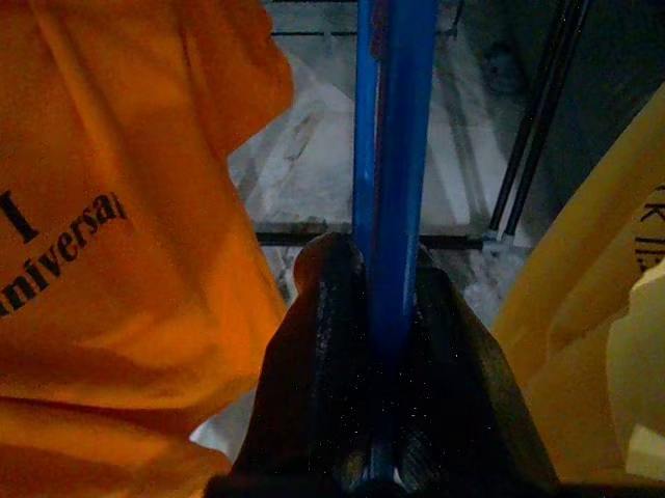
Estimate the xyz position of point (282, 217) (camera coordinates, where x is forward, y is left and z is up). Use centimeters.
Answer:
(86.2, 10.5, 5.6)

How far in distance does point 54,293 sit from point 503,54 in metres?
1.044

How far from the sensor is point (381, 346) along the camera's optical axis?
0.212 feet

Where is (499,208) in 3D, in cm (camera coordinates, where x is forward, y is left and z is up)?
(72.5, -28.7, 6.4)

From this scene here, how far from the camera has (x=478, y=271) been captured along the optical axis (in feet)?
2.537

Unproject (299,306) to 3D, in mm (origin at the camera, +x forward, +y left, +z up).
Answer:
(70, 6, -10)

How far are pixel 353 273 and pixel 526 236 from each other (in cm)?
81.0

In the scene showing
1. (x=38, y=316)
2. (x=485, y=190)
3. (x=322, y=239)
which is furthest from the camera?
(x=485, y=190)

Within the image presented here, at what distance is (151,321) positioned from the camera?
29.0 centimetres

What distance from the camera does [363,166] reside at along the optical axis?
0.103m

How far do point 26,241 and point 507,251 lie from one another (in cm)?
74.4

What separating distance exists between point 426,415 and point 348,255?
0.109ft

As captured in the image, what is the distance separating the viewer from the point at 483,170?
2.848ft

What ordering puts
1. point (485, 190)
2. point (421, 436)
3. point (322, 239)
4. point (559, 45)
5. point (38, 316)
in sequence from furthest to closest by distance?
point (485, 190) > point (559, 45) > point (38, 316) > point (322, 239) > point (421, 436)

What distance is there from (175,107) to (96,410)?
0.205 metres

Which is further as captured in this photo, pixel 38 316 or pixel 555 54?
pixel 555 54

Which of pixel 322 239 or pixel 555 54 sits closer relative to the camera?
pixel 322 239

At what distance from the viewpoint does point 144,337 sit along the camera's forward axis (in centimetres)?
28.7

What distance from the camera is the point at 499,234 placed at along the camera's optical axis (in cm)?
75.5

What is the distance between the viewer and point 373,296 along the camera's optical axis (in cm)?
6.3

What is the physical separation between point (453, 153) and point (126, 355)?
30.63 inches

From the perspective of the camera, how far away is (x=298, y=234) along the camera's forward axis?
2.722 feet

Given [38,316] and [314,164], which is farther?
[314,164]
